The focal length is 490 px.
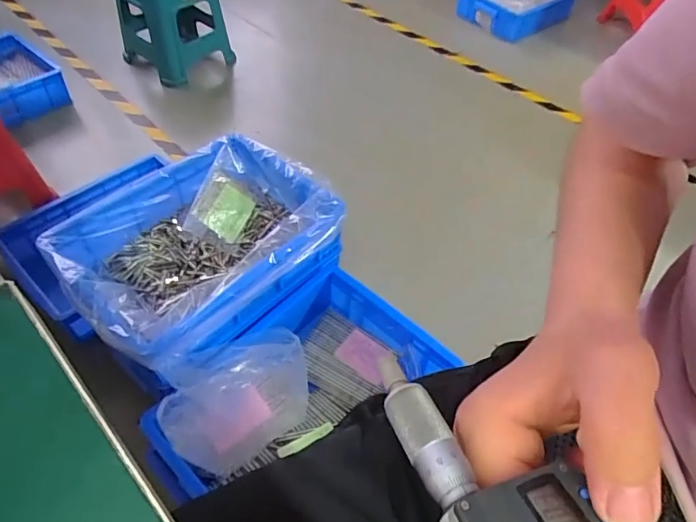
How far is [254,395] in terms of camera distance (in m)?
0.74

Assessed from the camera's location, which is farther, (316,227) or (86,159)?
(86,159)

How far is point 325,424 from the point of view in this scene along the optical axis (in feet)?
2.59

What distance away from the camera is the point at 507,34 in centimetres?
174.9

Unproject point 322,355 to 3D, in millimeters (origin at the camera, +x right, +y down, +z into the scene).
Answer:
(-43, 163, 854)

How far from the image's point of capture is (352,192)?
69.14 inches

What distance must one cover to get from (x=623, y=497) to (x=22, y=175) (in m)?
1.24

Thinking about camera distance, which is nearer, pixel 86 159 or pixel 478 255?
pixel 86 159

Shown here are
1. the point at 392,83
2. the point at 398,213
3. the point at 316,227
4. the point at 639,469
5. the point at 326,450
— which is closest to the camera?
the point at 639,469

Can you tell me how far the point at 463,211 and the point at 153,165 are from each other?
1165 mm

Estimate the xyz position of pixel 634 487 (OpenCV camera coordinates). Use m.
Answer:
(0.083, 0.066, 0.142)

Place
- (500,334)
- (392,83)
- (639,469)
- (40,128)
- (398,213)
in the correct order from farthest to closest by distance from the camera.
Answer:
(500,334) > (398,213) > (392,83) > (40,128) > (639,469)

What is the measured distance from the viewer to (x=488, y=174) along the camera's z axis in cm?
180.2

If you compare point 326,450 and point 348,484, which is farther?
point 326,450

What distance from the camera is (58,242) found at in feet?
2.50

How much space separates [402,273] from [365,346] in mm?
1147

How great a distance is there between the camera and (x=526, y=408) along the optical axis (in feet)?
0.58

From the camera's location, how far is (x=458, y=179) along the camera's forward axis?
1.80m

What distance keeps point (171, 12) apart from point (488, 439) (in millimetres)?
1399

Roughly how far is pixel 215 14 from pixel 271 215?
0.84 meters

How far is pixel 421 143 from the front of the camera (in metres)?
1.68

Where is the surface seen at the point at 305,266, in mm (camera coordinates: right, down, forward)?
(-75, 9, 863)

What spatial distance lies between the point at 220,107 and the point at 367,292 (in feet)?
3.33
